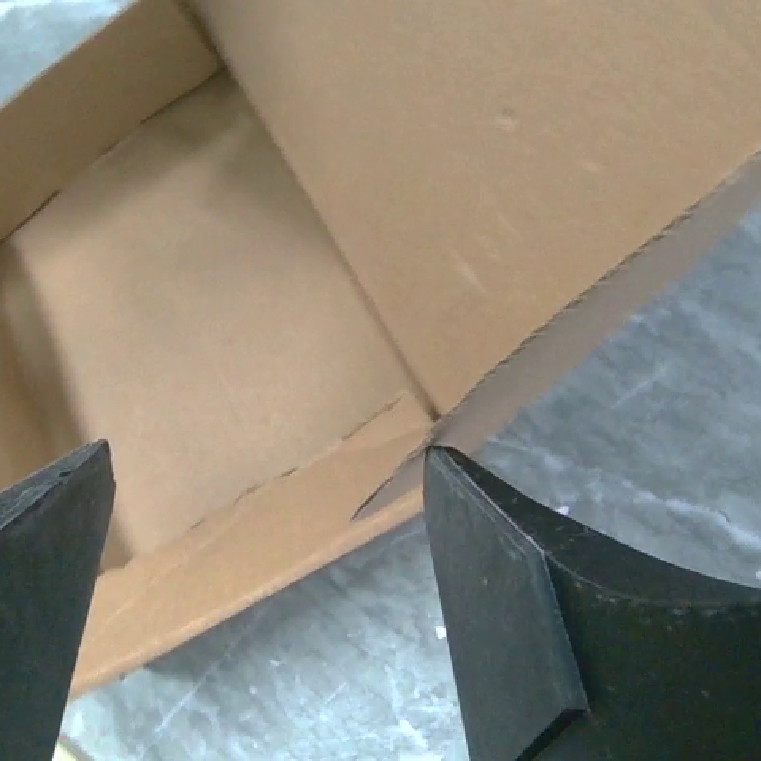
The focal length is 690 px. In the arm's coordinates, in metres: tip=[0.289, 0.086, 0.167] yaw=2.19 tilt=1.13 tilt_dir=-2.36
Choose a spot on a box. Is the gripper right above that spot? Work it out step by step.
Box: pixel (246, 249)
Where the gripper would land: (406, 501)
Offset right in the image ≈ -0.075 m
Offset up in the image ≈ 0.126 m
Image right, in the arm's axes = (cos(yaw), sin(yaw)) = (cos(2.19), sin(2.19)) = (-0.580, 0.814)
Image up, in the arm's axes = (-sin(yaw), cos(yaw)) = (-0.814, -0.580)
Move = offset right × image right + offset up × image up = -0.075 × (-0.580, 0.814) + 0.126 × (-0.814, -0.580) = (-0.059, -0.134) m
Target = tip + move = (0.289, 0.086) + (-0.059, -0.134) = (0.230, -0.048) m
Length of the move = √((-0.059)² + (-0.134)²) = 0.146 m
Lined up (within 0.02 m)? 0.146 ≥ 0.02, so no
